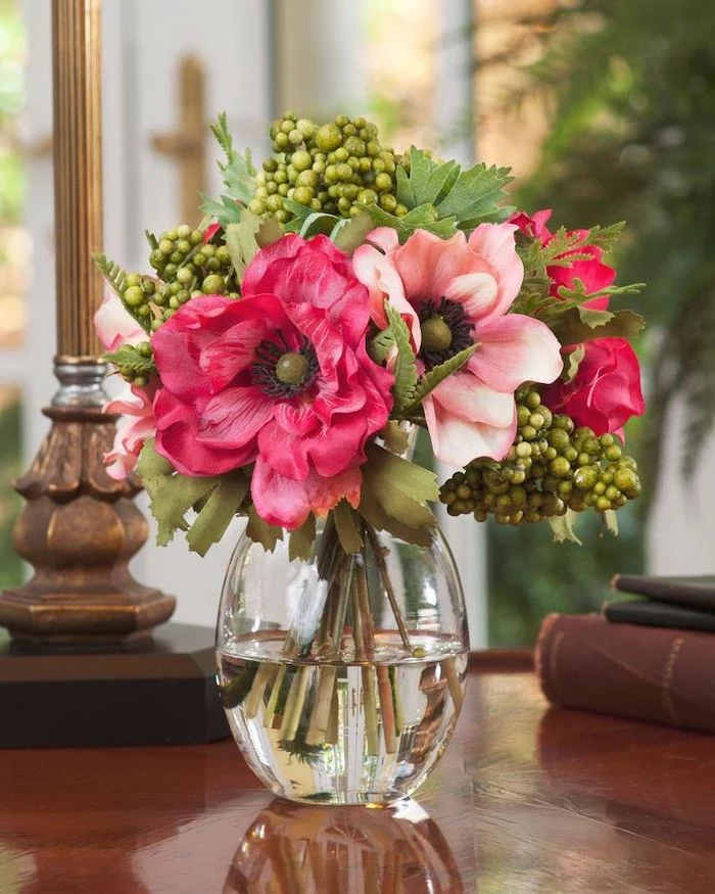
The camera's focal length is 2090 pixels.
Q1. Width of the flower bouquet near 341,410 please.
Options: 4.8in | 8.4in | 2.7in | 14.8in
A1. 8.4in

Q2. Width of the dark pink flower near 275,382 please.
Options: 3.6in | 1.9in | 1.1in
A2. 3.6in

Q3. Width of the green berry cluster near 543,471 please.
Options: 3.7in | 2.0in | 6.6in | 11.9in
A3. 2.0in

Q4. Width of the clear glass vase near 343,663 please.
Options: 2.8in | 4.1in
A4. 4.1in

Q5. how long is the green berry cluster near 543,471 actually, not in the image
Options: 0.3in | 0.6in | 3.0in | 1.4in
A5. 3.0in

Q6. how far is it the clear glass vase near 343,663 to the dark pink flower near 275,382
Options: 10.4in | 2.4in | 1.2in | 5.0in
A6. 5.0in

